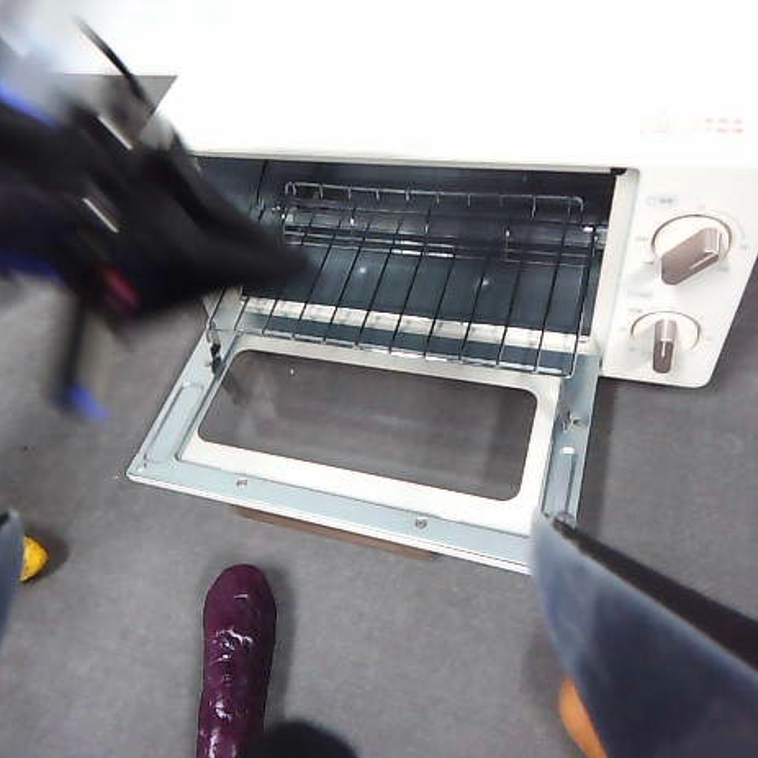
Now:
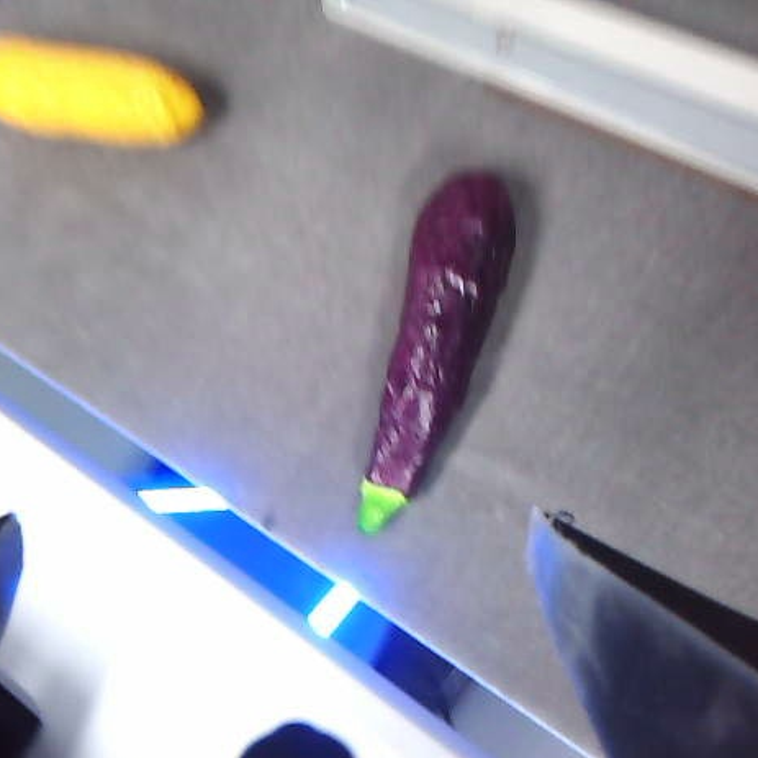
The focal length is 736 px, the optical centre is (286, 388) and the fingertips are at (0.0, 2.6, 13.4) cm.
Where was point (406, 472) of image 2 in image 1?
out of view
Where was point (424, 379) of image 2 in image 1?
[225, 717]
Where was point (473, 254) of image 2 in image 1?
[245, 616]
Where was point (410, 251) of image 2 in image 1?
[203, 626]
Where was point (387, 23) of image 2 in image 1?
[171, 479]
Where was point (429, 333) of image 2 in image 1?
[224, 681]
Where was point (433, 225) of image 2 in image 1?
[214, 602]
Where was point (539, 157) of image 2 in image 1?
[283, 553]
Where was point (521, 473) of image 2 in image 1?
out of view
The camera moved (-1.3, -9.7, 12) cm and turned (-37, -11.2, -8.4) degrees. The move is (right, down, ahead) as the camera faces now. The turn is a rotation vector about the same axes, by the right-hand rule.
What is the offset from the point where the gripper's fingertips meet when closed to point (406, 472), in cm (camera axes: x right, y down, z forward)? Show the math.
In image 1: out of view, so can't triangulate
Depth by eye: about 32.5 cm
Right of the camera = (x - centre x) * depth / focal length = (406 - 286) * 32.5 / 736 = 5.3 cm
Down from the camera = (y - centre y) * depth / focal length = (472 - 388) * 32.5 / 736 = 3.7 cm
From the fingertips = (right, down, depth) - fingertips = (5.3, 3.7, 32.5) - (0.0, 2.6, 13.4) = (5.3, 1.1, 19.1) cm
Would closing now pinch that exact spot? no
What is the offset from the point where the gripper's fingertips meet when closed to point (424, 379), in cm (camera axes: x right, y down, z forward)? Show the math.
In image 1: (225, 717)
Lens distortion: small
With the camera's turn undone = (225, 717) rotated by (37, 11.2, 8.4) degrees = (363, 218)
Shift in y = 218 - 379 = -161 px
Pixels from centre = 218 - 388 = -170 px
Depth = (focal length * move down - pixels from centre * move ahead) / shift = (736 * (-9.7) - (-170) * 12) / (-161) = (-7139.2 - (-2040)) / (-161) = -5099.2 / (-161) = 31.7 cm
Right of the camera = (x - centre x) * depth / focal length = (424 - 286) * 31.7 / 736 = 5.9 cm
Down from the camera = (y - centre y) * depth / focal length = (379 - 388) * 31.7 / 736 = -0.4 cm
From the fingertips = (right, down, depth) - fingertips = (5.9, -0.4, 31.7) - (0.0, 2.6, 13.4) = (5.9, -3.0, 18.3) cm
Would closing now pinch that exact spot? no
